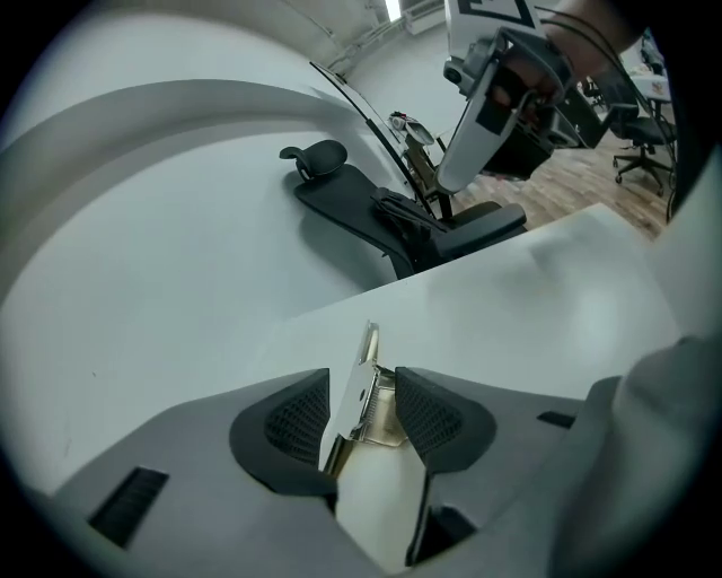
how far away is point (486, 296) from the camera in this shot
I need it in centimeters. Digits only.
14.1

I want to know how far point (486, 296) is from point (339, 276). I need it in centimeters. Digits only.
57.1

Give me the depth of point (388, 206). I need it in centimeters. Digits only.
61.6

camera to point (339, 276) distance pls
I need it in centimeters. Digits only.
67.0

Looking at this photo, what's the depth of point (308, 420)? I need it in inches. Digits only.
2.9

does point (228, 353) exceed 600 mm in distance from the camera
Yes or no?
No.

